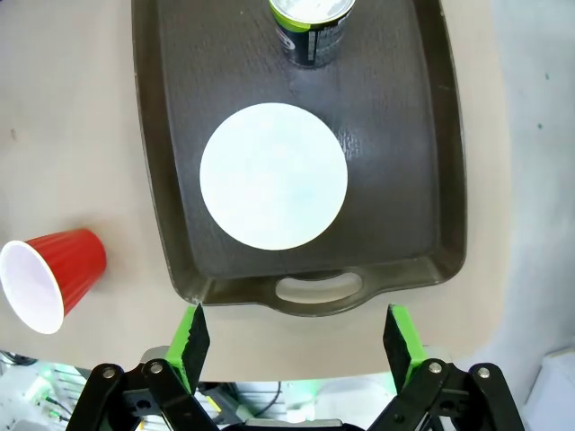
Find the depth of the spot at pixel (235, 178).
[A] 137 mm [B] 244 mm
[B] 244 mm
How far from the camera would you say the spot at pixel (117, 218) is?
[A] 197 mm [B] 884 mm [C] 536 mm [D] 325 mm
[D] 325 mm
What is the distance between the camera and the spot at pixel (341, 415)?
[A] 463 mm [B] 650 mm
[A] 463 mm
